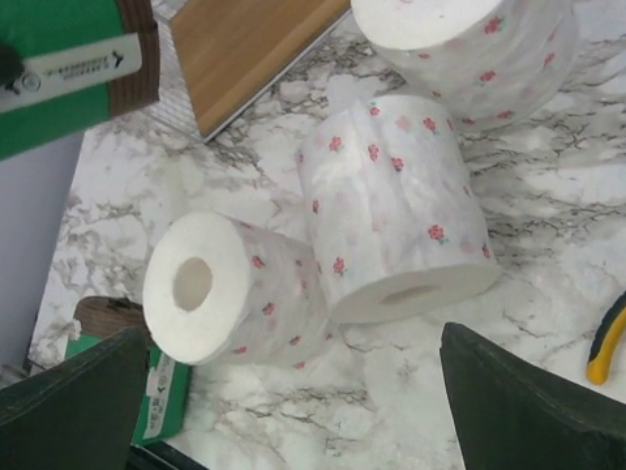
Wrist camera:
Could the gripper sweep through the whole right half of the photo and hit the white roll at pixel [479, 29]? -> Yes.
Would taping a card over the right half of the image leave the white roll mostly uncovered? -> No.
